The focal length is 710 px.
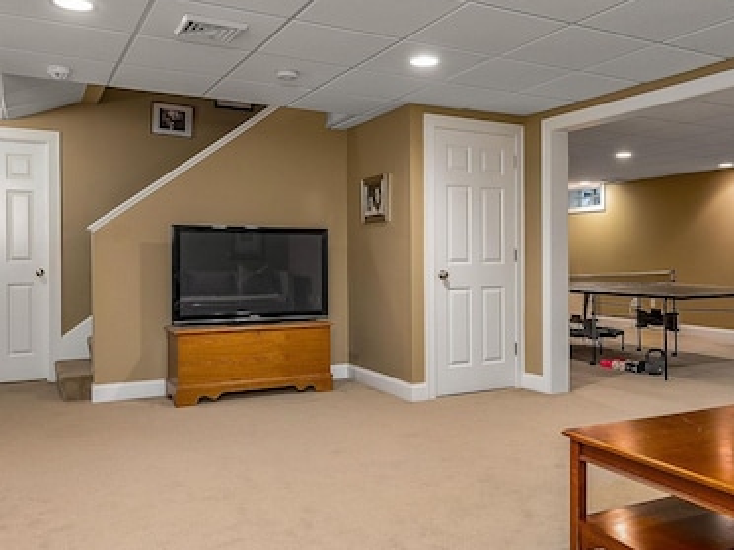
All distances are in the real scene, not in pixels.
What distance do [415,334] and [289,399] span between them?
107 cm

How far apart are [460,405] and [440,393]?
1.04ft

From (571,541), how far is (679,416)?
637 millimetres

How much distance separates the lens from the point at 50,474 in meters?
3.61

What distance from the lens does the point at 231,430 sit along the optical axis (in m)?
4.44

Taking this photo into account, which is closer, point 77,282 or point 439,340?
point 439,340

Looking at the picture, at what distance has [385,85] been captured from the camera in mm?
4698

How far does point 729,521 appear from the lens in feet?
7.83

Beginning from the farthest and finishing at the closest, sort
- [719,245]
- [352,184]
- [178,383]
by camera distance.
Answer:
1. [719,245]
2. [352,184]
3. [178,383]

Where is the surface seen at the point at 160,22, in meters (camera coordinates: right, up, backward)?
(-0.98, 1.21, -3.47)

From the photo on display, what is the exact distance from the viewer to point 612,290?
7045 mm

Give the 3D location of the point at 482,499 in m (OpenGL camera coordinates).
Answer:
(0.51, -0.99, -3.08)

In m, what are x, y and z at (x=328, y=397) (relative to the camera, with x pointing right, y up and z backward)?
(-0.28, -0.93, -5.41)

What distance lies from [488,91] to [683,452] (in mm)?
3186

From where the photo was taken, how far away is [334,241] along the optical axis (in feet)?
20.3

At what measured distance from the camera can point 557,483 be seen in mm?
3265

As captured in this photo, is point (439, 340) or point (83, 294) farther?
point (83, 294)

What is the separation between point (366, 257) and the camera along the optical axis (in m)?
5.91

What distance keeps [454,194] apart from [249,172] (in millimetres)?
1723

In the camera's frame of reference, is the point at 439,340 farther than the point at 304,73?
Yes

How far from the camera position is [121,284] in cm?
550

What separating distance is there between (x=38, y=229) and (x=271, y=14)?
376 cm

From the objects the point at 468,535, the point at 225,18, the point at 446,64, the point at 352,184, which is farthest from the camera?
the point at 352,184
